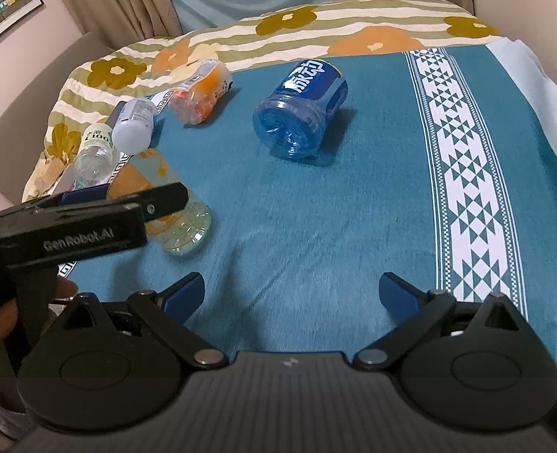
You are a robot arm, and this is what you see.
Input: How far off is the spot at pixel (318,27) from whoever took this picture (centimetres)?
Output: 79.2 centimeters
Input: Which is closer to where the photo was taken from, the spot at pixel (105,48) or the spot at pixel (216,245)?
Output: the spot at pixel (216,245)
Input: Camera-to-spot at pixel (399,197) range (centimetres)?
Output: 20.6 centimeters
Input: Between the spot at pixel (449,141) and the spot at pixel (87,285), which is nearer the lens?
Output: the spot at pixel (449,141)
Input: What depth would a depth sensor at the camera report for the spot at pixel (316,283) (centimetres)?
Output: 19.4 centimeters
